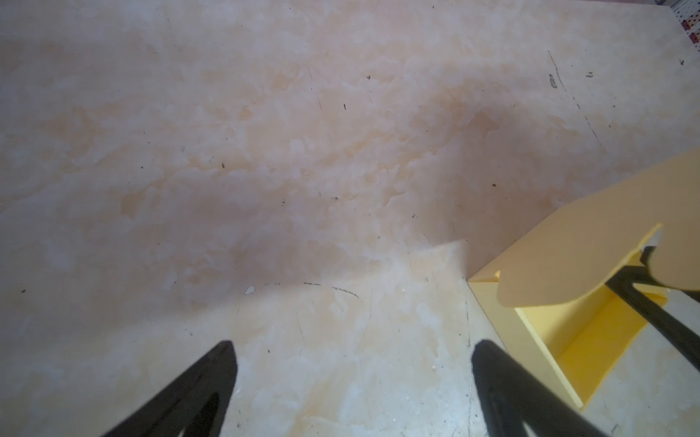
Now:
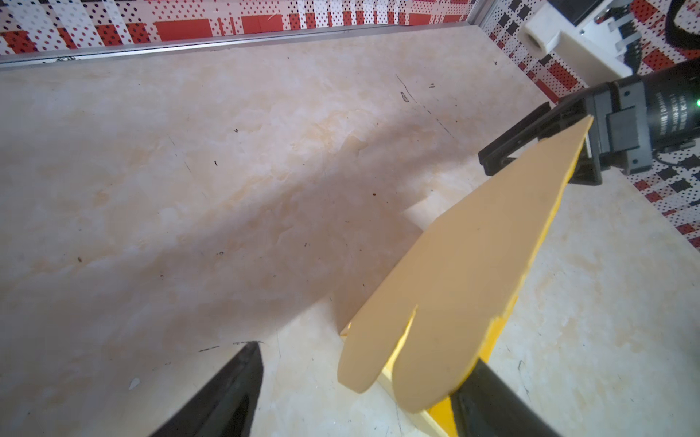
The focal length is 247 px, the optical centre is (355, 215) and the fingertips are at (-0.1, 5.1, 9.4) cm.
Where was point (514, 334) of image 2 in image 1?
[617, 393]
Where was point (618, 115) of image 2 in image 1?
out of view
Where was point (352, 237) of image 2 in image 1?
[461, 223]
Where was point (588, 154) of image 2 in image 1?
out of view
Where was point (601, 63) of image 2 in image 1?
out of view
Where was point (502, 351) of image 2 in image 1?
[598, 406]
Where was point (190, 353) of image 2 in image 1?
[296, 281]
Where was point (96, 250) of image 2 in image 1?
[236, 161]
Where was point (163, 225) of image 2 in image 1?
[291, 155]
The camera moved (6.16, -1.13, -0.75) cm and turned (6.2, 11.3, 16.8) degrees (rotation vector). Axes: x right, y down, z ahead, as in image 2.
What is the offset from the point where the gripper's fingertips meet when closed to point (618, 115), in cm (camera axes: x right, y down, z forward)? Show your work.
Same point in image 1: out of view, so can't triangulate
Depth by eye ≈ 17.3 cm
Right of the camera ≈ 18.5 cm
Down from the camera ≈ -6.6 cm
Offset = (right, down, depth) − fingertips = (18.5, -6.6, 17.3) − (-0.1, 5.1, 9.4) = (18.6, -11.7, 7.9) cm
Would closing now pinch that exact spot? no
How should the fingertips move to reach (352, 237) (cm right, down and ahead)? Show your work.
Same point in image 1: (461, 223)
Lens distortion: small
Without the rotation = (461, 223) rotated by (-6.2, -11.3, -16.8) degrees = (410, 226)
Disparity in x = 410 − 352 = 58 px
Pixels from centre = 410 − 355 = 55 px
Depth = (focal length × move right − pixels from centre × move ahead) / disparity = (247 × 6.16 − 55 × (-0.75)) / 58 = (1521.52 − (-41.25)) / 58 = 1562.77 / 58 = 26.9 cm
Right of the camera ≈ -0.3 cm
Down from the camera ≈ 2.2 cm
Offset = (right, down, depth) − fingertips = (-0.3, 2.2, 26.9) − (-0.1, 5.1, 9.4) = (-0.2, -2.9, 17.5) cm
Would closing now pinch that exact spot? no
